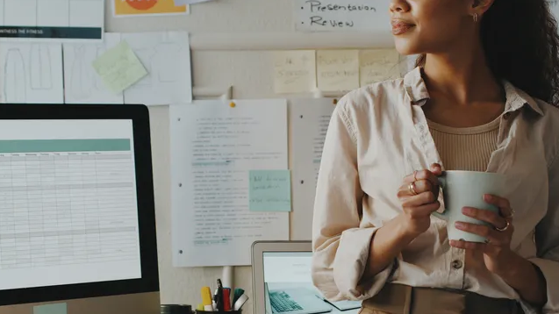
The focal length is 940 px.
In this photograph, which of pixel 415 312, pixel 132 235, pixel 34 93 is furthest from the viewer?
pixel 34 93

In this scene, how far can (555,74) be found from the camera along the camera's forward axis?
1.67 meters

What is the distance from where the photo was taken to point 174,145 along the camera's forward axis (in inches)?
89.4

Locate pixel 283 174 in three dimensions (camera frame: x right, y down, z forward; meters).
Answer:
(0.01, 0.04, 2.28)

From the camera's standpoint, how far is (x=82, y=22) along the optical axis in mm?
2273

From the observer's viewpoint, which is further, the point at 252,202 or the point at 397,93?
the point at 252,202

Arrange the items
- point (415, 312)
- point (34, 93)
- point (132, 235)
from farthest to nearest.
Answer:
point (34, 93) → point (132, 235) → point (415, 312)

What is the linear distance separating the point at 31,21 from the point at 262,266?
804mm

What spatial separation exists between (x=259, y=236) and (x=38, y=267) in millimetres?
667

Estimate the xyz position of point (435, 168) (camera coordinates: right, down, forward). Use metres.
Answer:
(0.21, 0.02, 1.27)

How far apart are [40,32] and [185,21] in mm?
340

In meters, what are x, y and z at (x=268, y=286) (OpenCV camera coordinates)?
(-0.02, 0.29, 2.07)

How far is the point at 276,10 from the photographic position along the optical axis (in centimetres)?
230

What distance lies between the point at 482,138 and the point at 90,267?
0.77m

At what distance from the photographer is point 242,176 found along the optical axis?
2.28m

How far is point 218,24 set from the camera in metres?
2.30

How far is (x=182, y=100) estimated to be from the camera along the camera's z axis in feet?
7.48

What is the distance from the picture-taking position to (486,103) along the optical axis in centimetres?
156

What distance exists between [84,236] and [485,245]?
0.83m

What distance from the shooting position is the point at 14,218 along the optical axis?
1732mm

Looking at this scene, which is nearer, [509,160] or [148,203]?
[509,160]

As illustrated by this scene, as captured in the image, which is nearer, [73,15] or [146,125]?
[146,125]

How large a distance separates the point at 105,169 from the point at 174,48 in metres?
0.52
